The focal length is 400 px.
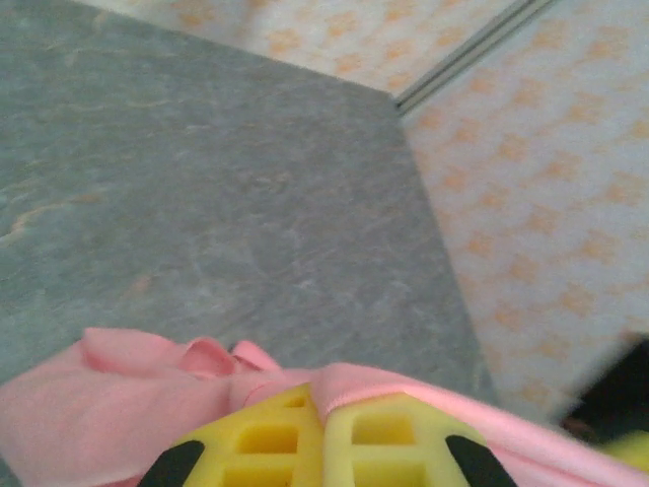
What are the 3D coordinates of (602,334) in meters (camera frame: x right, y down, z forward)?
(0.452, 0.143, 0.629)

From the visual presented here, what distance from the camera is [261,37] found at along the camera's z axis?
1.940 feet

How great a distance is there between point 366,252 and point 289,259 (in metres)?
0.15

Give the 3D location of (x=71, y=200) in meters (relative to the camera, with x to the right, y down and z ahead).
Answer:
(-0.239, -0.043, 0.382)

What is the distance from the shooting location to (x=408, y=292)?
0.65m

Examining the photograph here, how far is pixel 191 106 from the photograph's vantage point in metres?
0.51

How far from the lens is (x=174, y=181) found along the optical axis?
1.498 ft

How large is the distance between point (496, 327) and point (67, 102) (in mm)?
758

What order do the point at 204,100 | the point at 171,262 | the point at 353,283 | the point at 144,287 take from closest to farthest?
the point at 144,287, the point at 171,262, the point at 204,100, the point at 353,283

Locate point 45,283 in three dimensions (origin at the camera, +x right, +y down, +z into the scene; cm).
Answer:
(-24.0, 3.4, 34.5)

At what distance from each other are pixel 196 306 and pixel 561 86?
0.66 metres

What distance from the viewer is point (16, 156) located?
365 millimetres

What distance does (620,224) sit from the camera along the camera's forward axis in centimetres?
60.5

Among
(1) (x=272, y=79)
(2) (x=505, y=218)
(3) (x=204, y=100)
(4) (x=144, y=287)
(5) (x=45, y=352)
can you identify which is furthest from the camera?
(2) (x=505, y=218)

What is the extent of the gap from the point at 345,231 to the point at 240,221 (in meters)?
0.17

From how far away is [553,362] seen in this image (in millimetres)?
687

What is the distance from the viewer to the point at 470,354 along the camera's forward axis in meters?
0.69

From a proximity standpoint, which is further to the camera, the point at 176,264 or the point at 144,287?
the point at 176,264

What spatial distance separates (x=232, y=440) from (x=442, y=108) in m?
0.86

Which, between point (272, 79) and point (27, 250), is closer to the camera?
point (27, 250)

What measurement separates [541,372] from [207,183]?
0.65m

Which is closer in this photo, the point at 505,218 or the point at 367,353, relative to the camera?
the point at 367,353

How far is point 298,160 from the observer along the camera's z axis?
595 millimetres
